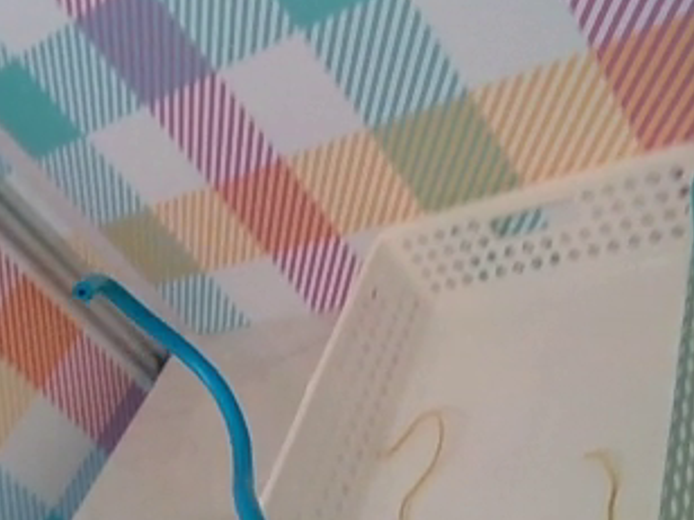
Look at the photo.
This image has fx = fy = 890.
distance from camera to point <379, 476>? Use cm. About 62.0 centimetres
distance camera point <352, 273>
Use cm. About 78.1 centimetres
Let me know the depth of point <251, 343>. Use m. About 0.868 metres
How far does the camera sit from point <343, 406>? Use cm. About 62.2 centimetres
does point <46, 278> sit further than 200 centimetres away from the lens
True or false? False
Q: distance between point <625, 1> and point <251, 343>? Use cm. About 48.6 centimetres
